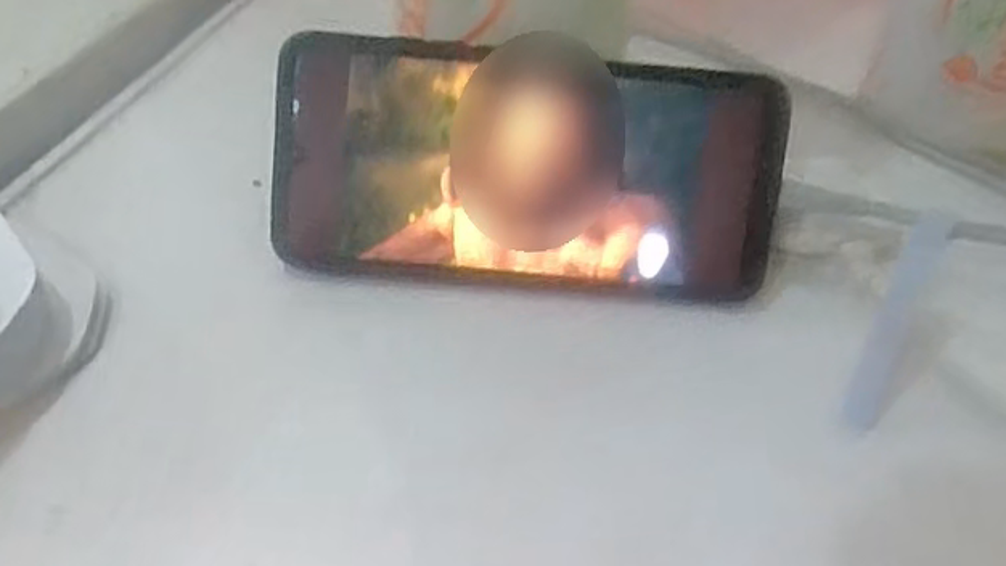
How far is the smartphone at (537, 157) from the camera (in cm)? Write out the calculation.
Opposite edges: (272, 147), (781, 186)
Real span parallel to the image plane ≈ 17.3 cm
Apparent span = √((781 - 272)² + (186 - 147)²) = 510 px
Focal length ≈ 1000 px
Depth = focal length × real span / apparent span = 1000 × 17.3 / 510 = 33.9 cm
